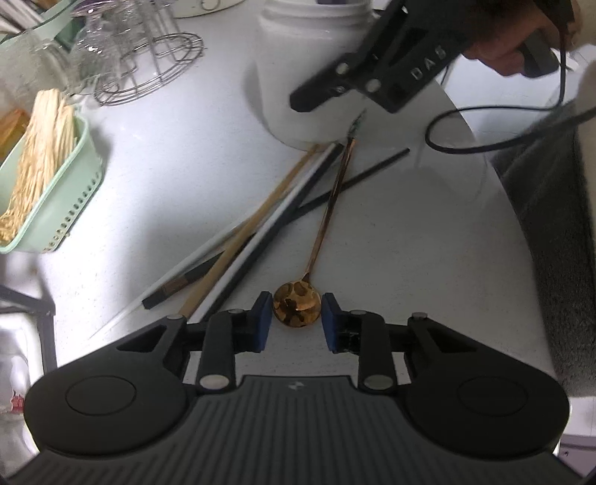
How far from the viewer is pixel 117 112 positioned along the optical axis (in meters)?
0.25

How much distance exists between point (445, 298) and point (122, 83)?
422 mm

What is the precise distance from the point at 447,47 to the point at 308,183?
0.14 m

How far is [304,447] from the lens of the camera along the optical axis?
0.134ft

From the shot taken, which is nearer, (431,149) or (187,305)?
(187,305)

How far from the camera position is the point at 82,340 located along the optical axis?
0.512ft

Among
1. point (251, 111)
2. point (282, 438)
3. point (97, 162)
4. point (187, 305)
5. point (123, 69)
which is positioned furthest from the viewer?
point (123, 69)

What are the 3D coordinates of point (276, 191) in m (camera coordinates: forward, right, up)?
(0.201, -0.015, 0.032)

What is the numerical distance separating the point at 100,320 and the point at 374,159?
0.25 m

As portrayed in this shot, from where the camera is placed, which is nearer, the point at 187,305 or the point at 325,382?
the point at 325,382

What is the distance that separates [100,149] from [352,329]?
28.7 cm

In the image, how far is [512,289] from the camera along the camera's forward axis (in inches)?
6.73

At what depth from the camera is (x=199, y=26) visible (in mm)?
331

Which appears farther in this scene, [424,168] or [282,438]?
[424,168]

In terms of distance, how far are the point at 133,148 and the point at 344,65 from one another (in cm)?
20.8

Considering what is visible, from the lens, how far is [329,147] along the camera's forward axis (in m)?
0.22

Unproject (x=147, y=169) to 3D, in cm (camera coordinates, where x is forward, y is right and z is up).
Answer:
(21.5, -13.0, 5.7)

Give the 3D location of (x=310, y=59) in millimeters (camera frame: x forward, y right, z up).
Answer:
(136, 7, 99)

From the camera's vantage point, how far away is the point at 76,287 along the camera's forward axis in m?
0.17

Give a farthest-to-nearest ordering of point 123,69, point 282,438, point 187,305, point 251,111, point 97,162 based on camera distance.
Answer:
point 123,69 > point 251,111 > point 97,162 > point 187,305 > point 282,438

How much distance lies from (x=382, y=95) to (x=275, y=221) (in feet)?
0.36

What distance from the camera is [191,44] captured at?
0.970 feet

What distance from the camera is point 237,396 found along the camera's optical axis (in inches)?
2.16
